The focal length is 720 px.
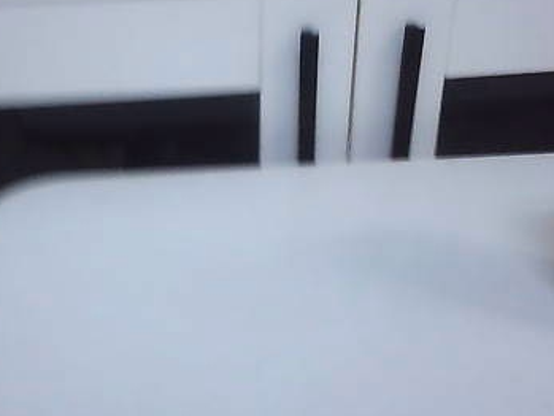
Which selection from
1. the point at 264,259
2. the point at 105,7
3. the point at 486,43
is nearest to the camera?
the point at 264,259

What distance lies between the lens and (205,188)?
0.484 metres

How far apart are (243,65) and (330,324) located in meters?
0.235

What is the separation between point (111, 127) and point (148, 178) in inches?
2.28

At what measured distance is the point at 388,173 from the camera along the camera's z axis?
50.5 cm

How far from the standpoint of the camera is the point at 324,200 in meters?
0.469

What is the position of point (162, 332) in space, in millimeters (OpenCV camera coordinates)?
(-55, 60, 345)

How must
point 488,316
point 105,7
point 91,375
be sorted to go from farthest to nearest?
point 105,7, point 488,316, point 91,375

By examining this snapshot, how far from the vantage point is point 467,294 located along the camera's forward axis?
14.85 inches

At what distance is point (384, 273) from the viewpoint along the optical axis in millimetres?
393

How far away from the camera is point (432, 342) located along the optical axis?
34.3 cm

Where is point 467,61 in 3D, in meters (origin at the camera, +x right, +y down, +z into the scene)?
(0.142, -0.110, 0.551)

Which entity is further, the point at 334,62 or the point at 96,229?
the point at 334,62

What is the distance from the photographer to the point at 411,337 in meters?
0.345

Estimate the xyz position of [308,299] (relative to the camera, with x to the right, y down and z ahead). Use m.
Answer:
(0.016, 0.047, 0.372)

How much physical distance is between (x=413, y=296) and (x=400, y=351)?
46 millimetres

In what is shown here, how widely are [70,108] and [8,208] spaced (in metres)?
0.096

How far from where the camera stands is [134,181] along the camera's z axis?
490mm

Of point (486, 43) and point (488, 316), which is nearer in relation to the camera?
point (488, 316)

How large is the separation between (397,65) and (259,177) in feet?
0.451

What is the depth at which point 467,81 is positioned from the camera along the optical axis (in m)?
0.560

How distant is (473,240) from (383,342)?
0.371ft

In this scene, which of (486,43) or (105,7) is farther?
(486,43)
